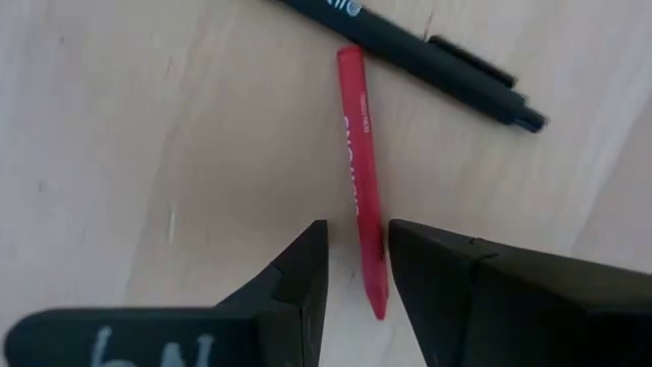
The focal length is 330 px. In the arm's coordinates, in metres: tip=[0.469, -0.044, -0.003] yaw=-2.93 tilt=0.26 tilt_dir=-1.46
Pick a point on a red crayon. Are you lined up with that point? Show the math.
Red crayon: pixel (361, 174)
Where the gripper would land: (356, 237)
Offset right in the picture: about 0.000 m
Offset up in the picture: about 0.020 m
Picture right, in the arm's axes = (cos(yaw), sin(yaw)) = (cos(-2.93), sin(-2.93)) = (-0.978, -0.210)
Picture up, in the arm's axes = (-sin(yaw), cos(yaw)) = (0.210, -0.978)
Move = offset right * picture right + offset up * picture up = 0.000 * (-0.978, -0.210) + 0.020 * (0.210, -0.978) = (0.004, -0.020) m
Target = tip + move = (0.469, -0.044) + (0.004, -0.020) = (0.473, -0.064) m
Length of the move = sqrt(0.004^2 + (-0.020)^2) = 0.02040 m
Lined up (within 0.02 m)? 0.02040 >= 0.02, so no
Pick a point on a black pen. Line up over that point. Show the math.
Black pen: pixel (409, 46)
Where the gripper would land: (356, 237)
Offset right in the picture: about 0.014 m
Offset up in the picture: about 0.059 m
Picture right, in the arm's axes = (cos(yaw), sin(yaw)) = (cos(-2.93), sin(-2.93)) = (-0.978, -0.210)
Picture up, in the arm's axes = (-sin(yaw), cos(yaw)) = (0.210, -0.978)
Move = offset right * picture right + offset up * picture up = 0.014 * (-0.978, -0.210) + 0.059 * (0.210, -0.978) = (-0.001, -0.061) m
Target = tip + move = (0.469, -0.044) + (-0.001, -0.061) = (0.468, -0.105) m
Length of the move = sqrt((-0.001)^2 + (-0.061)^2) = 0.061 m
Lined up to begin with (within 0.02 m)? 0.061 >= 0.02, so no
